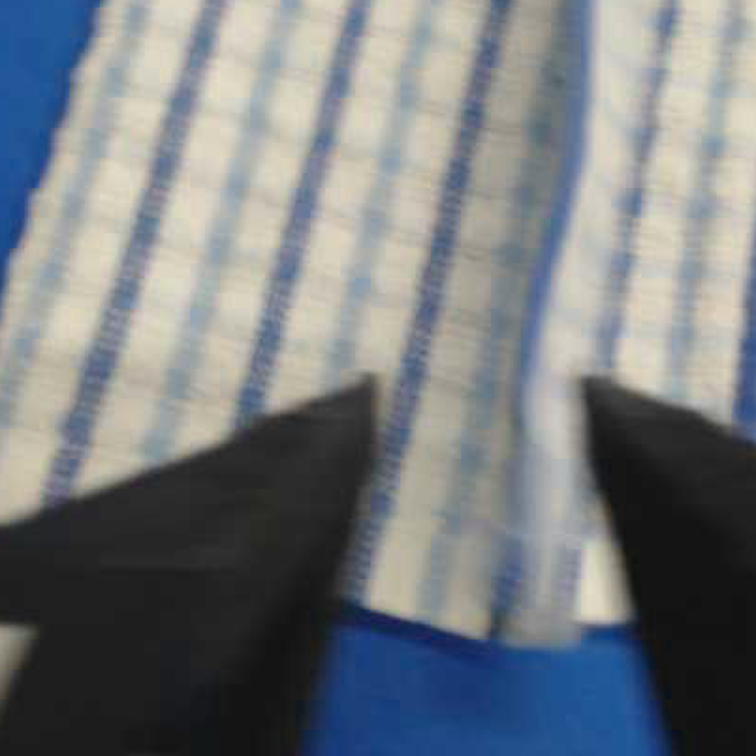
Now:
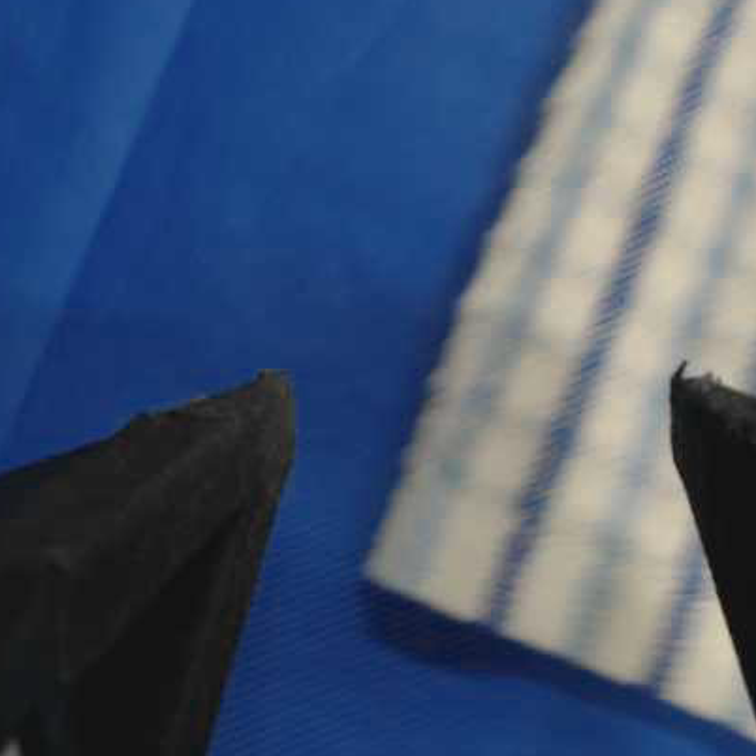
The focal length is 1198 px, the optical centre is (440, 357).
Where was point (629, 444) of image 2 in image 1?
[161, 358]
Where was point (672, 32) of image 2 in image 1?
[175, 2]
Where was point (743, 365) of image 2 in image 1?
[260, 276]
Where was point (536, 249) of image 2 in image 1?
[70, 204]
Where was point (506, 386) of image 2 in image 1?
[49, 325]
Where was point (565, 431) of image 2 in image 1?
[103, 356]
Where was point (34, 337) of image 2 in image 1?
out of view
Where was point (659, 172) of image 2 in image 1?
[173, 122]
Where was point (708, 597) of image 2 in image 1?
hidden
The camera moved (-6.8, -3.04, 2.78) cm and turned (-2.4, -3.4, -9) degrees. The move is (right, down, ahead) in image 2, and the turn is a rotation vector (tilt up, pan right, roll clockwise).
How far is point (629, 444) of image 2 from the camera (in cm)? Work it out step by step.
In image 1: (161, 358)
Lens distortion: small
Without the rotation = (161, 358) rotated by (2.4, 3.4, 9) degrees = (241, 271)
Parallax in x = 241 - 629 = -388 px
Pixels from centre = 241 - 440 = -199 px
Depth = (focal length * move right - pixels from centre * move ahead) / parallax = (1198 * (-6.8) - (-199) * 2.78) / (-388) = (-8146.4 - (-553.22)) / (-388) = -7593.18 / (-388) = 19.6 cm
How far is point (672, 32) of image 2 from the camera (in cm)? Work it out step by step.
In image 1: (175, 2)
Lens distortion: small
Without the rotation = (175, 2) rotated by (2.4, 3.4, 9) degrees = (308, -81)
Parallax in x = 308 - 672 = -364 px
Pixels from centre = 308 - 440 = -132 px
Depth = (focal length * move right - pixels from centre * move ahead) / parallax = (1198 * (-6.8) - (-132) * 2.78) / (-364) = (-8146.4 - (-366.96)) / (-364) = -7779.44 / (-364) = 21.4 cm
